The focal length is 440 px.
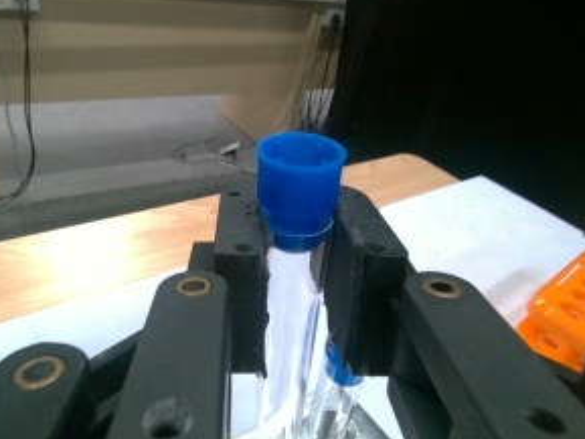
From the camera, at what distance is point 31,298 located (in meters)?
0.284

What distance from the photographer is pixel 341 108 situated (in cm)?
143.9

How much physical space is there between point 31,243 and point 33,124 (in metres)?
1.807

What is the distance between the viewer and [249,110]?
2049 mm

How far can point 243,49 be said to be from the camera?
5.129 ft

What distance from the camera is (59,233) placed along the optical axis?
343 mm

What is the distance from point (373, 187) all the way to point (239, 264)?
0.459m

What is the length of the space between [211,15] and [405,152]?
0.778m

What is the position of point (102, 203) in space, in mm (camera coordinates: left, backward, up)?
(657, -1455, 56)

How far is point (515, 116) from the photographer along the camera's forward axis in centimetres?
114.8

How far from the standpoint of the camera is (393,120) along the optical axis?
1.427 metres

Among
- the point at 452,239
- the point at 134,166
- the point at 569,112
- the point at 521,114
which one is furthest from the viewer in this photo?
the point at 134,166

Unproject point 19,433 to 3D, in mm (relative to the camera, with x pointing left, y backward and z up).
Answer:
(30, -46, -24)

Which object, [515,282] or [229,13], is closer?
[515,282]

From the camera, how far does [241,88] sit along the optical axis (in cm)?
165.6

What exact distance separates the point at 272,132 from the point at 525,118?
3.428 ft

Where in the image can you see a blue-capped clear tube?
(300, 223)

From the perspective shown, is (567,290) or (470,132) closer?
(567,290)
